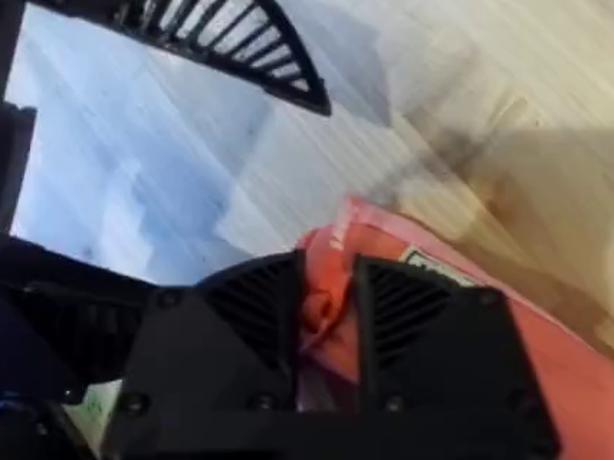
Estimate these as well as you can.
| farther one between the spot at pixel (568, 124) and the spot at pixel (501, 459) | spot at pixel (568, 124) |
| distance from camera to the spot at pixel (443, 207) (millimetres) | 257 |
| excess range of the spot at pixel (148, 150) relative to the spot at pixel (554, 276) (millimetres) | 72 |
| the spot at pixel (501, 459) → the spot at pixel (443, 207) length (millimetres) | 165 |
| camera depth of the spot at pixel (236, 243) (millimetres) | 300 |
